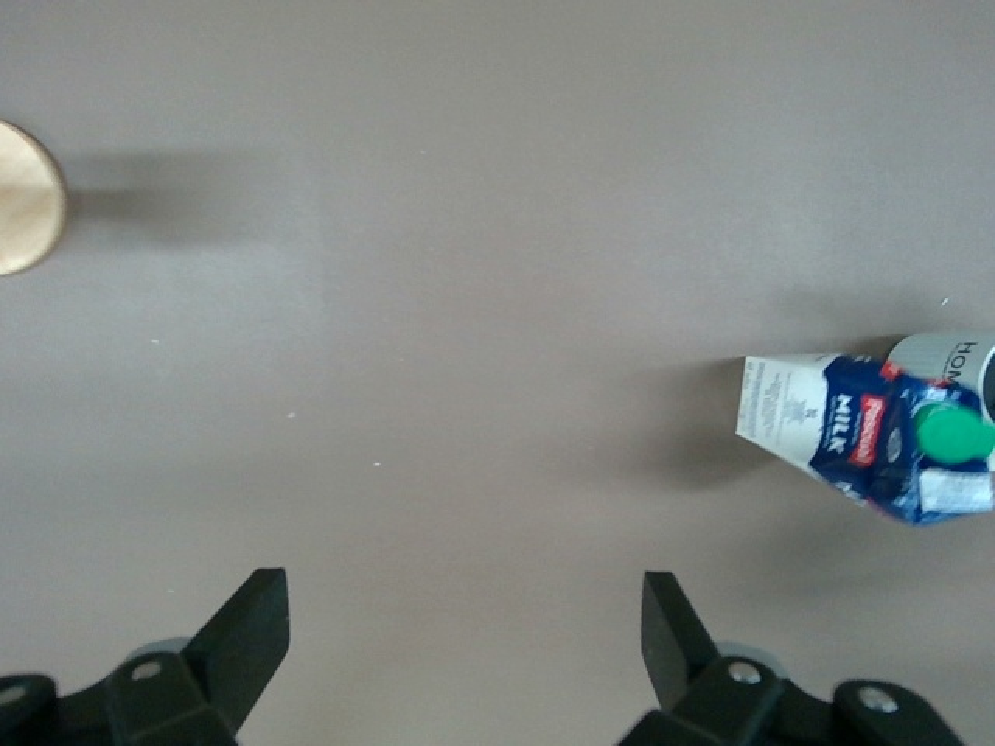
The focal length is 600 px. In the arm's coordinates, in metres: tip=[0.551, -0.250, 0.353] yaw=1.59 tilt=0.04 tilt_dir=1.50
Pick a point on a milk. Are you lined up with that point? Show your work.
Milk: pixel (863, 435)
Where the gripper would land: (474, 413)
Error right in the picture ≈ 0.252 m
Error up in the picture ≈ 0.002 m
Picture right, in the arm's axes = (cos(yaw), sin(yaw)) = (cos(1.59), sin(1.59)) = (-0.019, 1.000)
Picture up, in the arm's axes = (-sin(yaw), cos(yaw)) = (-1.000, -0.019)
Move = error right × picture right + error up × picture up = 0.252 × (-0.019, 1.000) + 0.002 × (-1.000, -0.019) = (-0.007, 0.252) m
New position = tip + move = (0.551, -0.250) + (-0.007, 0.252) = (0.544, 0.002) m
Distance to move = √((-0.007)² + 0.252²) = 0.252 m
Lined up (within 0.02 m)? 0.252 ≥ 0.02, so no
